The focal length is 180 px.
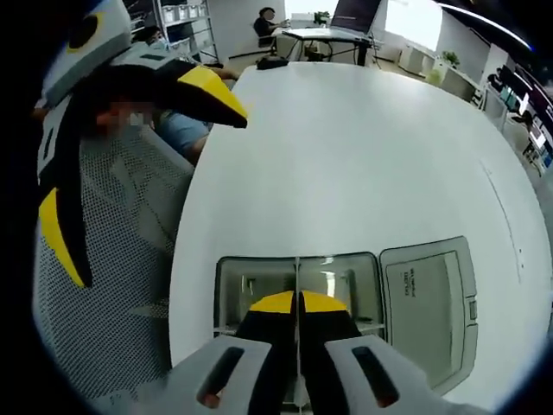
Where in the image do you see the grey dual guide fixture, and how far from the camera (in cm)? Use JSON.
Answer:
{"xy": [251, 285], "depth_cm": 15.6}

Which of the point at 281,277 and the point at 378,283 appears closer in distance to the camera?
the point at 378,283

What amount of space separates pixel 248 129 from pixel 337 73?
0.36 m

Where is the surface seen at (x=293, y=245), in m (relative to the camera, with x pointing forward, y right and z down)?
(0.176, 0.003, 0.034)

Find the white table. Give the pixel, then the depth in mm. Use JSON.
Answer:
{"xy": [363, 147], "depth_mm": 241}

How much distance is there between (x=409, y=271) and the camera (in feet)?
0.41

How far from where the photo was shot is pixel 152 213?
180 millimetres

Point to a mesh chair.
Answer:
(130, 251)

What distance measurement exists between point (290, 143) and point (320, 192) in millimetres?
93

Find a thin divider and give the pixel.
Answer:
(296, 270)

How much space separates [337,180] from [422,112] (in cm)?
35.6

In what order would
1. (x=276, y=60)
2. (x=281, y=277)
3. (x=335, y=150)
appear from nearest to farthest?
(x=281, y=277) < (x=335, y=150) < (x=276, y=60)

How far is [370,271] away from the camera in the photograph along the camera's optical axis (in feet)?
0.41

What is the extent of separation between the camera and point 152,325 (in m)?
0.14

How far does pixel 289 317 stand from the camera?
0.248 feet

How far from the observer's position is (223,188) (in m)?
0.21

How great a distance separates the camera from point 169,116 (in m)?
0.67

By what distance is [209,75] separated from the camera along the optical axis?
7.2cm

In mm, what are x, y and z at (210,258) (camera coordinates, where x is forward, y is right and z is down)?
(172, -82, 49)

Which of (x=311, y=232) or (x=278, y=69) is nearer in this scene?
(x=311, y=232)

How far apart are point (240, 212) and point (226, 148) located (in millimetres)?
117
